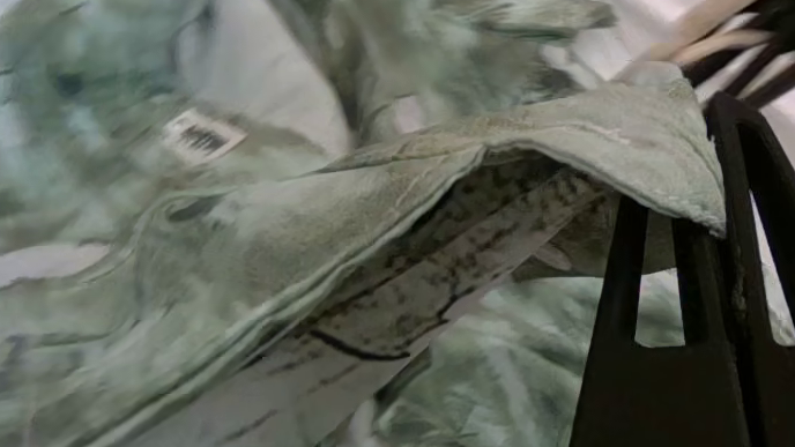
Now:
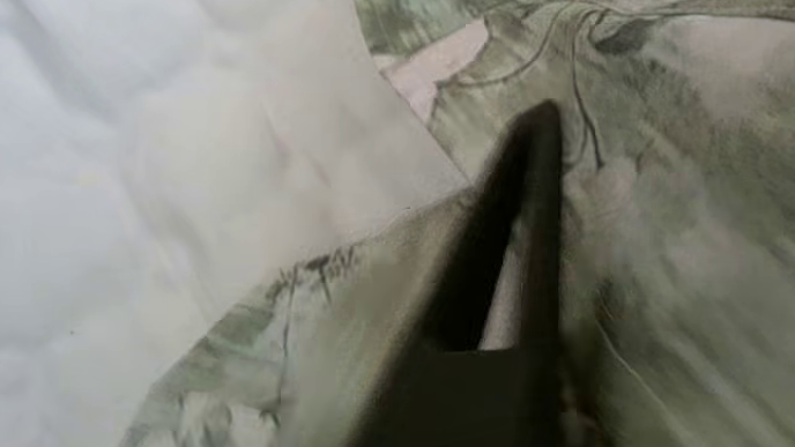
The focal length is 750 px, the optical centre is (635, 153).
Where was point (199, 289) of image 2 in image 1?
out of view
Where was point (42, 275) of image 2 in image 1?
out of view
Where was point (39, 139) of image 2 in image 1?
out of view
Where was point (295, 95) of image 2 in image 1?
out of view
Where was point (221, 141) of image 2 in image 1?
out of view
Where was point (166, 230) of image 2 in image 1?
out of view
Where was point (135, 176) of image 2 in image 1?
out of view
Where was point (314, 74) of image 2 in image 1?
out of view
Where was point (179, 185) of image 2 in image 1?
out of view
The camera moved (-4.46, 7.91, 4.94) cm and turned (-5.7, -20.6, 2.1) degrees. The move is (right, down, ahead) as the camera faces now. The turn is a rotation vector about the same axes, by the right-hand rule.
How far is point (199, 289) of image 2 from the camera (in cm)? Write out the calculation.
Match in image 1: out of view, so can't triangulate
Estimated depth ≈ 29.9 cm
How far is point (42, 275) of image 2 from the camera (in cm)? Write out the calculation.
Match in image 1: out of view, so can't triangulate
Estimated depth ≈ 29.0 cm
